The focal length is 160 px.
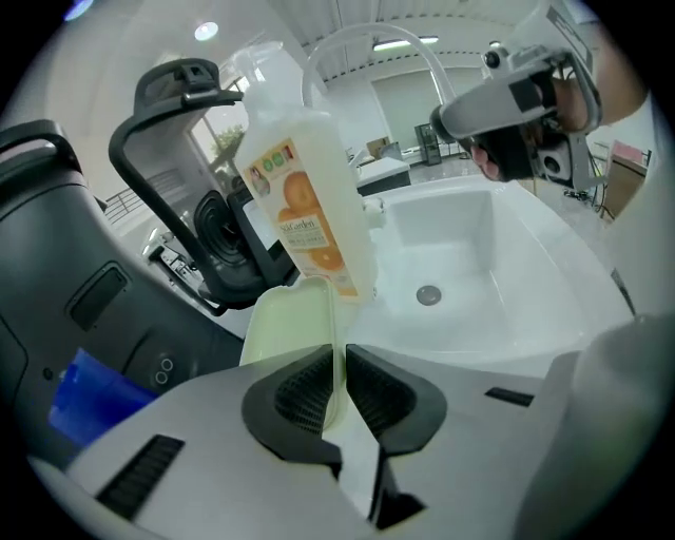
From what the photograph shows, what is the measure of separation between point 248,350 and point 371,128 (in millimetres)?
5178

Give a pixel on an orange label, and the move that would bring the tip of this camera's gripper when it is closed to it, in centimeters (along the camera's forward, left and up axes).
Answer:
(307, 210), offset (3.2, 3.6, 10.8)

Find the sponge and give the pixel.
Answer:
(287,323)

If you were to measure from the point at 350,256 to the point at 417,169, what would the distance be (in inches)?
187.79

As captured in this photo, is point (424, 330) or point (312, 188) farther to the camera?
point (424, 330)

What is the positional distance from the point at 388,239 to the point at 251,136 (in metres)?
0.428

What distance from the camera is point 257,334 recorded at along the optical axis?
141 mm

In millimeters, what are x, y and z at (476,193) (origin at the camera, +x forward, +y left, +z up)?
(302, -347, 188)

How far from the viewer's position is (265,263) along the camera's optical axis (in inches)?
19.61

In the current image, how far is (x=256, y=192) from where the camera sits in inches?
5.67

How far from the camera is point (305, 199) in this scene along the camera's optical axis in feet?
0.450

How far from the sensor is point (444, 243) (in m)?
0.408

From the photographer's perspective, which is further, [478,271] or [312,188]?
[478,271]

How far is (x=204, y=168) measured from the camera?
33.7 cm

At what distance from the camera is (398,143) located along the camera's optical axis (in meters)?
3.404

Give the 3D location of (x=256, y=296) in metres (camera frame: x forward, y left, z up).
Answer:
(0.518, 0.282, -0.099)

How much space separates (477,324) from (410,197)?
34.7 cm

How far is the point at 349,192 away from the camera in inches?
6.21

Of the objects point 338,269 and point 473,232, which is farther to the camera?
point 473,232
